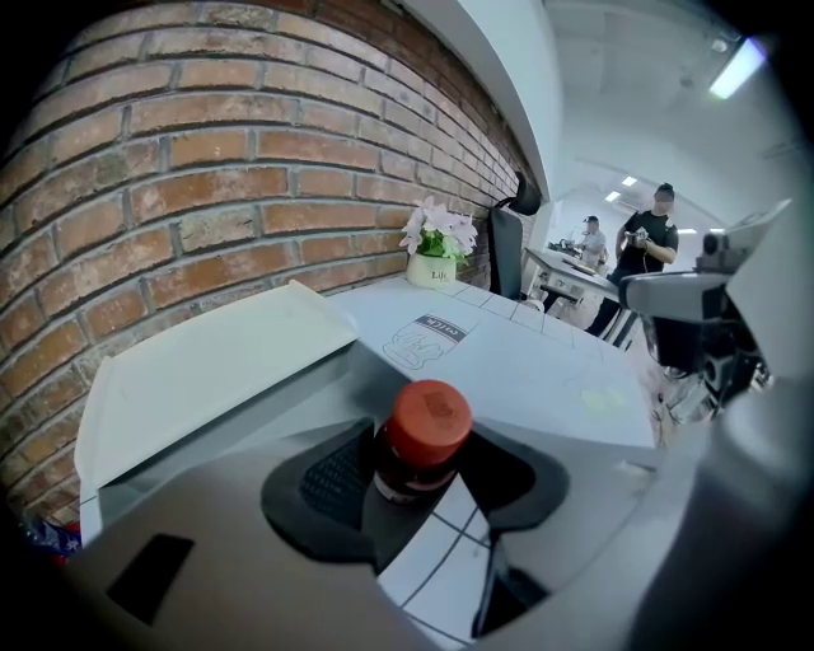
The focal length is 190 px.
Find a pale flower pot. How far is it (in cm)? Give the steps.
Position in the image: (425, 272)
Opposite edges: (407, 268), (455, 275)
Apparent size = sqrt((455 - 407)^2 + (275 - 268)^2) = 49 px
True size: about 11.9 cm
Distance = focal length * true size / apparent size = 190 * 11.9 / 49 = 46.1 cm
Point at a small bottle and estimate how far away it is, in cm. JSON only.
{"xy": [427, 427], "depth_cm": 6.5}
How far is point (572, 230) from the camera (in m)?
2.995
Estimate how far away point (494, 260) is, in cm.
76.8
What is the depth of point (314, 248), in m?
0.319
